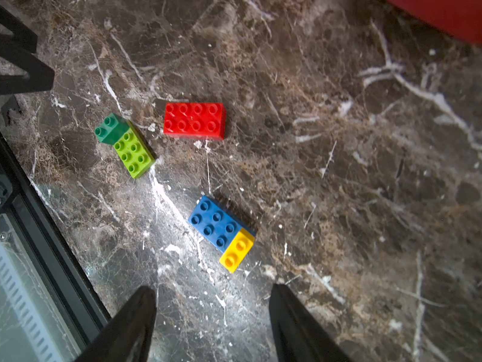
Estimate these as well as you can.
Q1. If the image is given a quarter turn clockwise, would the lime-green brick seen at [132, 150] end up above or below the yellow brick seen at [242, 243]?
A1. above

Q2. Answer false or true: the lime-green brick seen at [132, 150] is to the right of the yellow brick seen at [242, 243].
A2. false

